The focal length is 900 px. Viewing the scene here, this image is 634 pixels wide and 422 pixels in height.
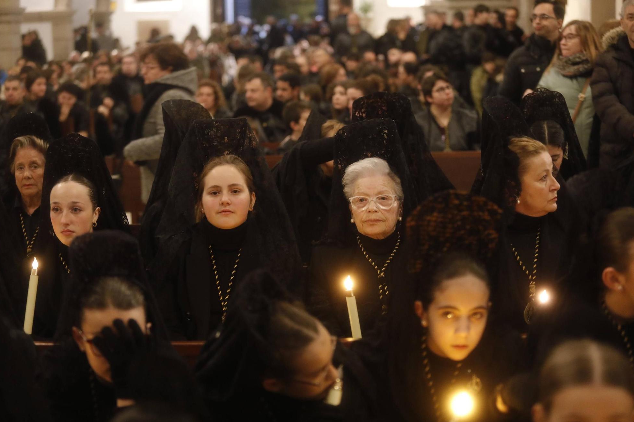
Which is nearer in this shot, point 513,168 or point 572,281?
point 572,281

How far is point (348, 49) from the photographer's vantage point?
1667cm

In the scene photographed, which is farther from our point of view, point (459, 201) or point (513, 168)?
point (513, 168)

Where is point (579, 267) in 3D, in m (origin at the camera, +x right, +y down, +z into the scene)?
(0.98, 0.21, 3.37)

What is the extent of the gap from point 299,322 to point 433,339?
0.51 metres

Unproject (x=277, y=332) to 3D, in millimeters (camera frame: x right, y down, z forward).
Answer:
(-130, 402, 2964)

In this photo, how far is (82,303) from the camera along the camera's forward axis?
10.7 ft

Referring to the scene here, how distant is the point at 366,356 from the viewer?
10.8 ft

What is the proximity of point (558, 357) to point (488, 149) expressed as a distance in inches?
91.2

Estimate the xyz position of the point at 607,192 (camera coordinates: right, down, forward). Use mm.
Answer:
(1265, -81, 3919)

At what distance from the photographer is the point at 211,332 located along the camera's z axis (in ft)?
14.5

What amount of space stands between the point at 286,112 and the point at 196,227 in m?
3.89

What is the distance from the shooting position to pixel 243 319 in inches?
117

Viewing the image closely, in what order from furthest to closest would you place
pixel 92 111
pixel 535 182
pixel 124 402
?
pixel 92 111
pixel 535 182
pixel 124 402

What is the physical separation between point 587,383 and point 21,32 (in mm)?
20306

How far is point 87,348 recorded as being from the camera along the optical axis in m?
3.19

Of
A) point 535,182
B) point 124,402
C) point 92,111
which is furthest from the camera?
point 92,111

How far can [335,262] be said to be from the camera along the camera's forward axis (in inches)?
174

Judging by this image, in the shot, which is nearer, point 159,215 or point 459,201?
point 459,201

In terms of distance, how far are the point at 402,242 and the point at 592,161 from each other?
8.81 ft

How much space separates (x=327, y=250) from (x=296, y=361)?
1565mm

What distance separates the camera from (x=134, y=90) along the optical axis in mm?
12268

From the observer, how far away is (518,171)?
4.57 meters
